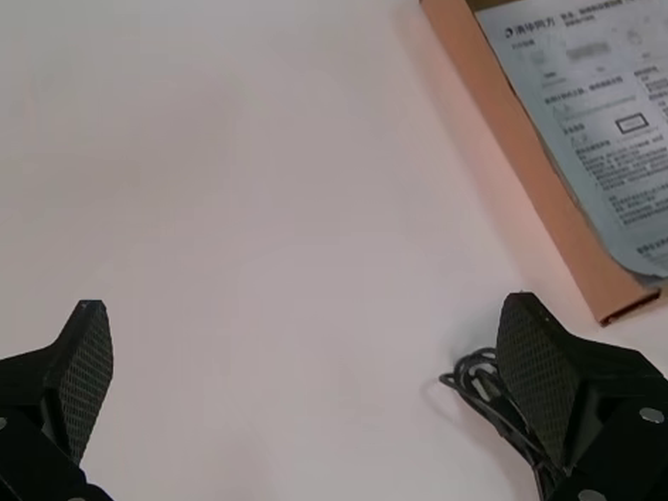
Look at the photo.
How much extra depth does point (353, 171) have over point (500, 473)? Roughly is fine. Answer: 6 centimetres
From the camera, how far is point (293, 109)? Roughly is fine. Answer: 40 centimetres
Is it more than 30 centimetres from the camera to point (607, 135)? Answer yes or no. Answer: yes
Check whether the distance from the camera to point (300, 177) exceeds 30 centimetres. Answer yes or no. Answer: yes
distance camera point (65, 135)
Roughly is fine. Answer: 37 centimetres
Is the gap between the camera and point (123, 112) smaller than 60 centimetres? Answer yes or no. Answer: yes
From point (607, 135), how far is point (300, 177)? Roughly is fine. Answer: 21 centimetres
